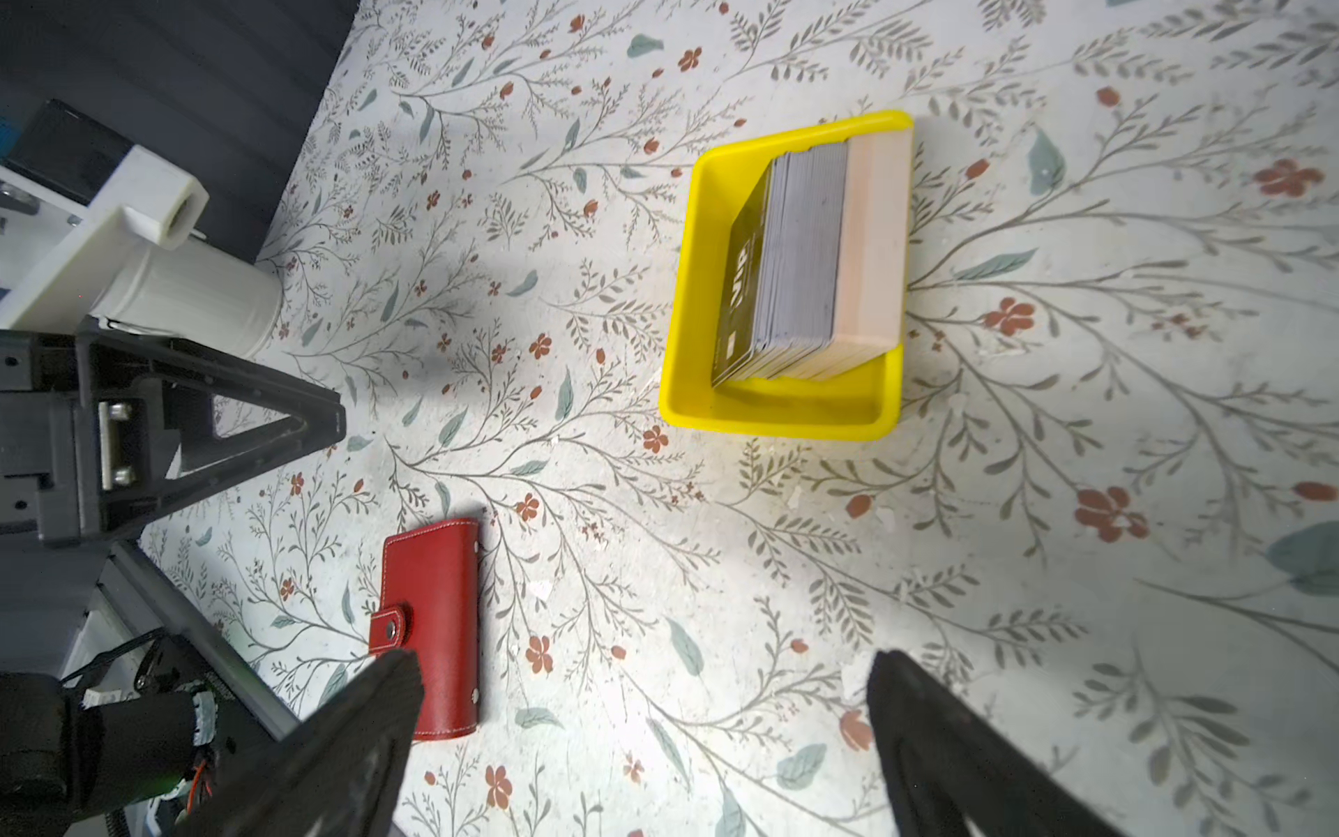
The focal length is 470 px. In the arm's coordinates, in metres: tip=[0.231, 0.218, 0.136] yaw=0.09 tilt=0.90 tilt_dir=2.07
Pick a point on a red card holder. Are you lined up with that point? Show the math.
Red card holder: pixel (425, 620)
Where the gripper would land, going straight down: (781, 633)
Offset right in the picture ≈ -0.187 m
Offset up in the picture ≈ 0.000 m
Picture right, in the arm's axes = (cos(yaw), sin(yaw)) = (cos(0.09), sin(0.09)) = (0.996, 0.090)
Picture up, in the arm's axes = (-sin(yaw), cos(yaw)) = (-0.090, 0.996)
Move = offset right × picture right + offset up × picture up = -0.187 × (0.996, 0.090) + 0.000 × (-0.090, 0.996) = (-0.186, -0.017) m
New position = tip + move = (0.231, 0.218) + (-0.186, -0.017) = (0.045, 0.201) m
Distance to move = √((-0.186)² + (-0.017)²) = 0.187 m
Lined up (within 0.02 m)? 0.187 ≥ 0.02, so no
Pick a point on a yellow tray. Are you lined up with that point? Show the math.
Yellow tray: pixel (848, 408)
Where the gripper would land, going straight down: (781, 633)
Offset right in the picture ≈ 0.038 m
Offset up in the picture ≈ 0.088 m
Picture right, in the arm's axes = (cos(yaw), sin(yaw)) = (cos(0.09), sin(0.09)) = (0.996, 0.090)
Picture up, in the arm's axes = (-sin(yaw), cos(yaw)) = (-0.090, 0.996)
Move = offset right × picture right + offset up × picture up = 0.038 × (0.996, 0.090) + 0.088 × (-0.090, 0.996) = (0.030, 0.091) m
New position = tip + move = (0.231, 0.218) + (0.030, 0.091) = (0.261, 0.309) m
Distance to move = √(0.030² + 0.091²) = 0.096 m
Lined up (within 0.02 m)? 0.096 ≥ 0.02, so no
